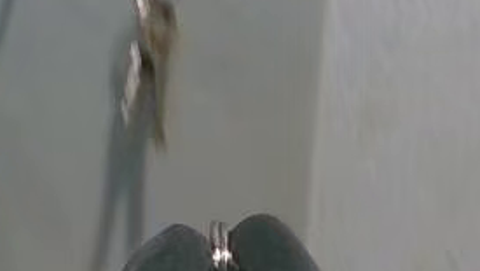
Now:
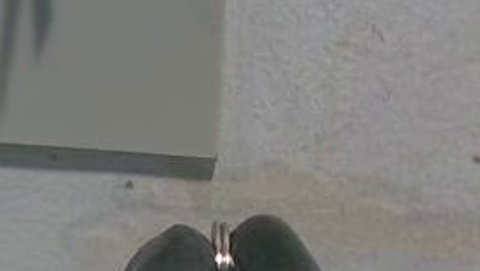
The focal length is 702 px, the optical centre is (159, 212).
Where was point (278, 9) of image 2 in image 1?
[357, 236]
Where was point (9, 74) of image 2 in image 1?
out of view
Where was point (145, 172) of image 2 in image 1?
out of view
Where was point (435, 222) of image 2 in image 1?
out of view
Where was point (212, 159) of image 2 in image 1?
out of view
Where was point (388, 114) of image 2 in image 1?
out of view
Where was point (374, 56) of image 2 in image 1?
out of view
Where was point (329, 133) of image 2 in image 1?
out of view
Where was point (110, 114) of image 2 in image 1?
out of view
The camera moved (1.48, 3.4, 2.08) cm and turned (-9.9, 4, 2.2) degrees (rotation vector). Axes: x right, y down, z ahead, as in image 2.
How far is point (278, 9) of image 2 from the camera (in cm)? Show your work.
Match in image 1: (357, 236)
Lens distortion: small
Without the rotation = (357, 236) rotated by (9.9, -4, -2.2) degrees = (305, 108)
Parallax in y = 108 − 9 = 99 px
Pixels from centre = 108 − 212 = -104 px
Depth = (focal length × move down − pixels from centre × move ahead) / parallax = (702 × 3.4 − (-104) × 2.08) / 99 = (2386.8 − (-216.32)) / 99 = 2603.12 / 99 = 26.3 cm
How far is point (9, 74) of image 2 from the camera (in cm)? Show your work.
Match in image 1: out of view, so can't triangulate
Depth ≈ 28.8 cm
